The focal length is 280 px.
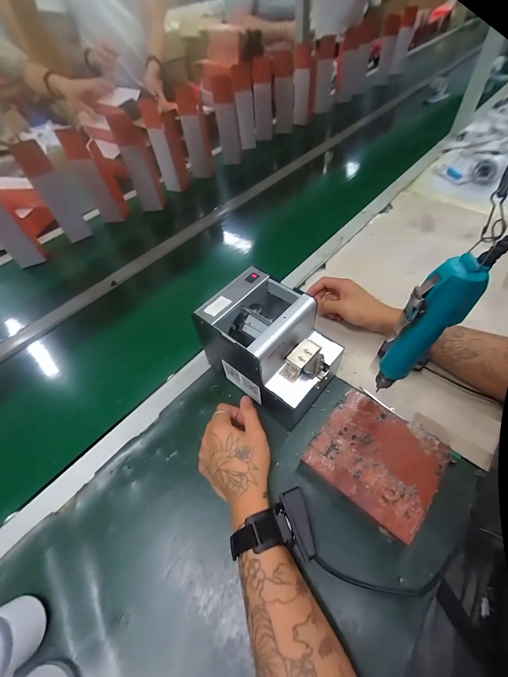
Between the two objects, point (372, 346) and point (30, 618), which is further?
point (372, 346)

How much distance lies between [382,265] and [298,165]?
1.757ft

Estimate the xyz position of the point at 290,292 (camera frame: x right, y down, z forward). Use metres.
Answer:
(0.052, -0.065, 0.400)

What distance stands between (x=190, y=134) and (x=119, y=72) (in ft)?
2.02

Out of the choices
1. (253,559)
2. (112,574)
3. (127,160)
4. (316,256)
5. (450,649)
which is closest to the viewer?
(253,559)

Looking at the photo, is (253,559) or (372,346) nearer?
(253,559)

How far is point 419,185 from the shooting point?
2.499 feet

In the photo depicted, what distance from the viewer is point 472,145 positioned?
849 millimetres

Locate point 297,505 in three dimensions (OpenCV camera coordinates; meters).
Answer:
(0.052, 0.199, 0.339)

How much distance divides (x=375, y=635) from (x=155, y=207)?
99.0 centimetres

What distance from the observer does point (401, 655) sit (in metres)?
0.28

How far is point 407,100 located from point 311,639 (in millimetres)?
1730

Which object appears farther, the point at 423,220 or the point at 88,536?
the point at 423,220

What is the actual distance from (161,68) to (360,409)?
1.36 meters

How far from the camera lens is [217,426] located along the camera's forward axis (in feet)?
1.21

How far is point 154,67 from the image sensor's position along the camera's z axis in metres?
1.01

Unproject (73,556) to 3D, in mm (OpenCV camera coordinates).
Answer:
(-220, 266, 347)

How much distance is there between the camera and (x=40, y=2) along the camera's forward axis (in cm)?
101.6

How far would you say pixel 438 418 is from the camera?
41.5 cm

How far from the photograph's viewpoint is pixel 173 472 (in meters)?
0.40

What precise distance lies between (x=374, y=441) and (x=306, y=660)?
0.22 m

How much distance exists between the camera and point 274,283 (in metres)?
0.41

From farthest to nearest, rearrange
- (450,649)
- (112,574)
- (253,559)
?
(450,649), (112,574), (253,559)
